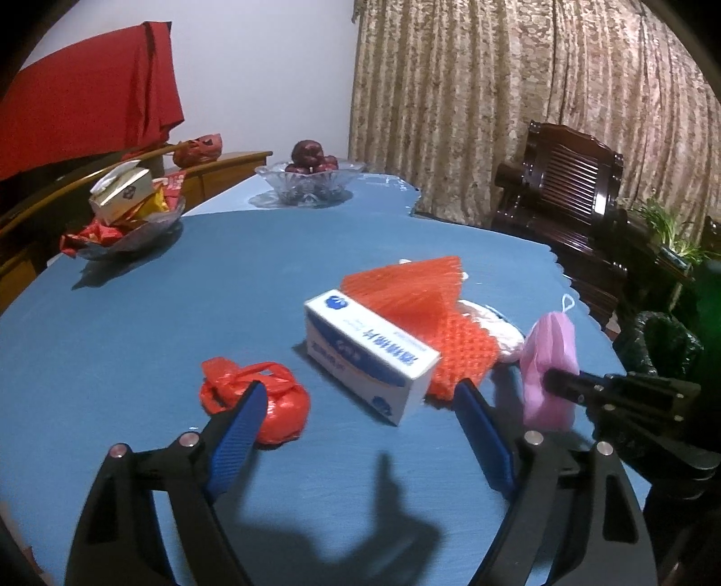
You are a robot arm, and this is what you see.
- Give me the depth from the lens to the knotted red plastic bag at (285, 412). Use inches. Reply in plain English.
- Looking through the camera, the knotted red plastic bag at (285, 412) is about 6.4in away.
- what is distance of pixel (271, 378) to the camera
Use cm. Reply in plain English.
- The distance between the lens and pixel (271, 378) is 17.0cm.
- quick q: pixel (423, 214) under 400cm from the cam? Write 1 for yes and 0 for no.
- 1
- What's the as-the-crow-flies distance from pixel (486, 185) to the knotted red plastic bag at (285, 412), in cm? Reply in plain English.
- Taking depth into account, pixel (486, 185) and the knotted red plastic bag at (285, 412) are 219.7cm apart.
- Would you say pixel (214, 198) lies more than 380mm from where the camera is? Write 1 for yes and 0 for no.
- 1
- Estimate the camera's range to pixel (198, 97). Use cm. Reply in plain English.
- The distance between the lens and pixel (198, 97) is 103.8cm.
